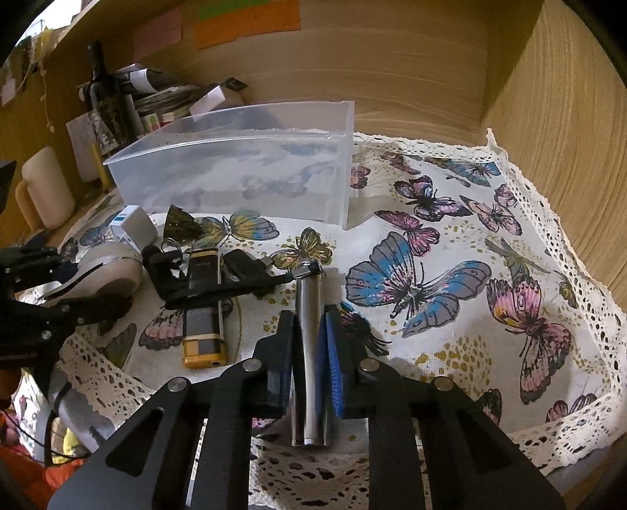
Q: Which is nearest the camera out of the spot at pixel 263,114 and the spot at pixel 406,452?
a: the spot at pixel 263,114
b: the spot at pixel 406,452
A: b: the spot at pixel 406,452
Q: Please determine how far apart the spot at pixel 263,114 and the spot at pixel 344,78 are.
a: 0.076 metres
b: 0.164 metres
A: b: 0.164 metres
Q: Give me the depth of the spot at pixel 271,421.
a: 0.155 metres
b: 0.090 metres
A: b: 0.090 metres
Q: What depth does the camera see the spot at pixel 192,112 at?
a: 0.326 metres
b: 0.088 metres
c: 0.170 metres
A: a: 0.326 metres
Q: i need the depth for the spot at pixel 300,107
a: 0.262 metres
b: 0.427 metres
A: a: 0.262 metres
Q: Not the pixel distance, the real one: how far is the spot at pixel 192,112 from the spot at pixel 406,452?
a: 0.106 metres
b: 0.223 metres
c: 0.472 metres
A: c: 0.472 metres
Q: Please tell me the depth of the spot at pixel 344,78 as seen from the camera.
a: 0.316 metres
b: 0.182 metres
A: a: 0.316 metres
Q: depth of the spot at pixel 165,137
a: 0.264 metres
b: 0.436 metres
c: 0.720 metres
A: a: 0.264 metres
